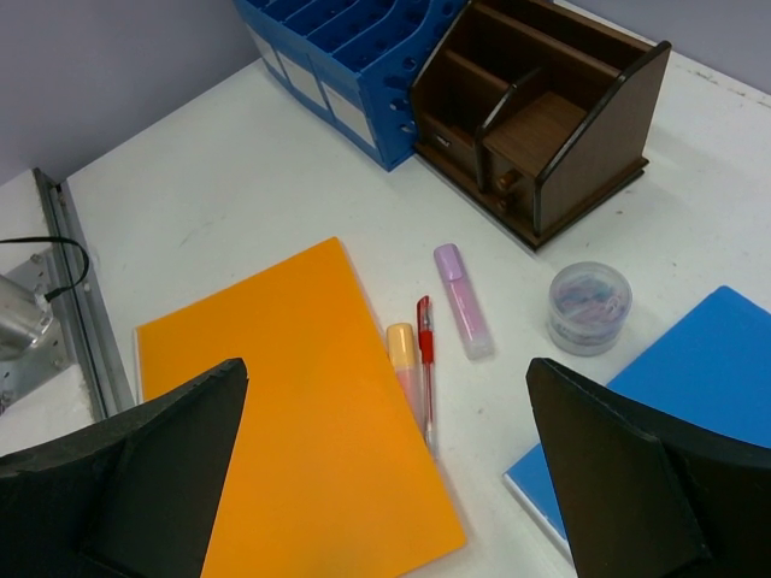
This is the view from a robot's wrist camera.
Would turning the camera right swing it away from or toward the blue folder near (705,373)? toward
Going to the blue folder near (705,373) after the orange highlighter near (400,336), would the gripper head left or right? right
